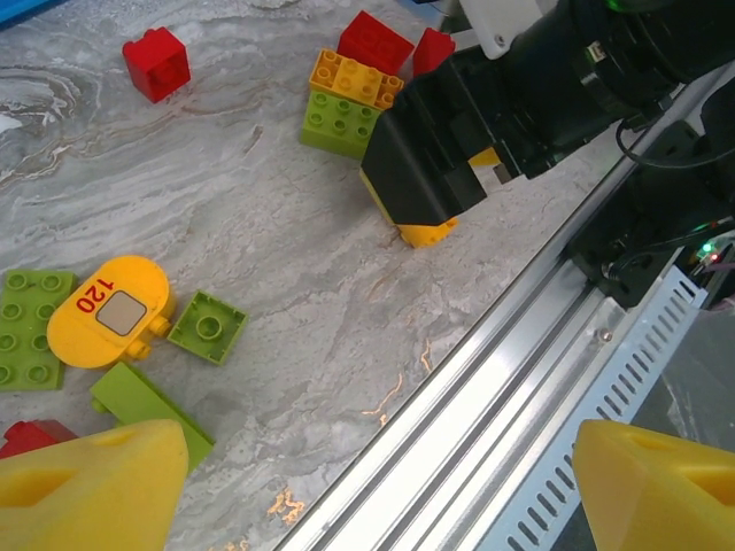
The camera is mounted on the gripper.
### What is the separation between the fingertips and the small green square near (208, 327)? Answer in inches. Just the number.
7.2

### How far is the aluminium rail near (517, 379) in front of your fingers, counting only the direction they point? Answer in inches. Just the number.
7.1

### Tell me the distance between the camera and the green slab near (149, 402). Answer in inches. Just the number.
8.6

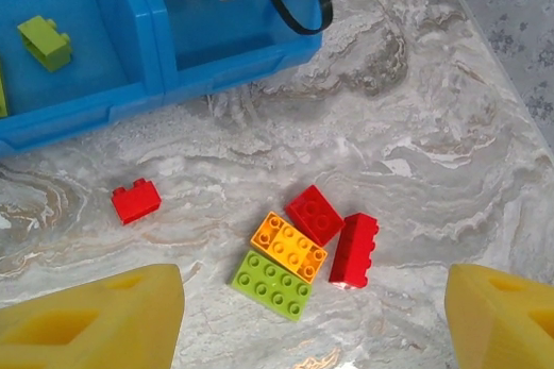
### What is the separation between the fingertips and the loose bricks near (289, 246)? Answer in inches. Just the number.
10.7

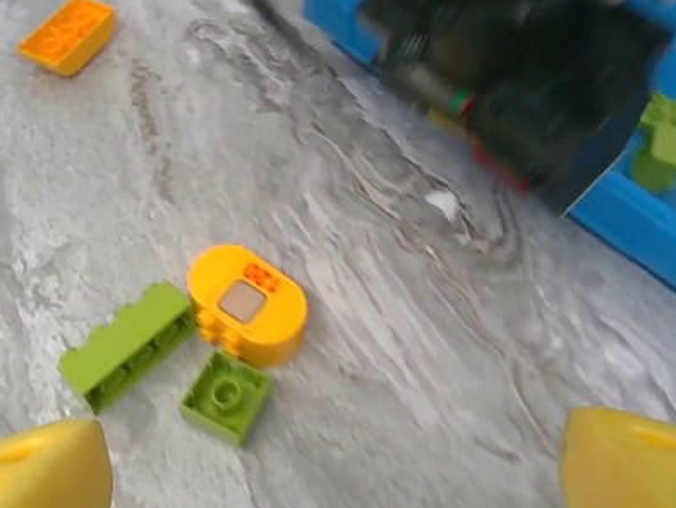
### What is the separation between the fingertips and the loose legos near (242, 302)? Answer in inches. Just the number.
9.3

